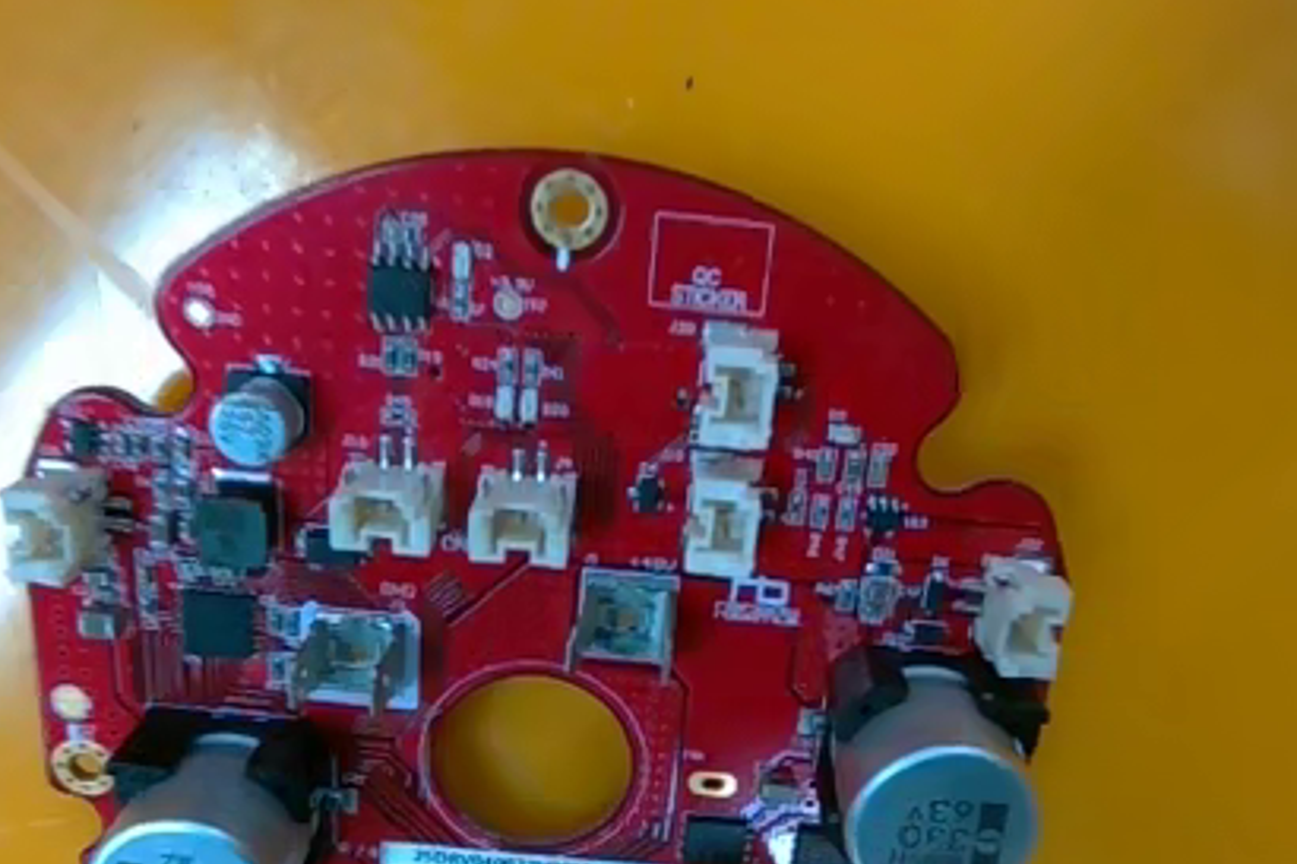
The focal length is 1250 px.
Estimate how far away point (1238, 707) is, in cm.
12.2
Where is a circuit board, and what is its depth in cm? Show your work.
Location: (678, 457)
Opposite edges: (30, 469), (826, 688)
Span in pixels = √((826 - 30)² + (688 - 469)²) = 826 px
True span ≈ 7.1 cm
Distance = focal length × true span / span in pixels = 1250 × 7.1 / 826 = 10.7 cm
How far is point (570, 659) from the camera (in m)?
0.109
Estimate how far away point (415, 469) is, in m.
0.103
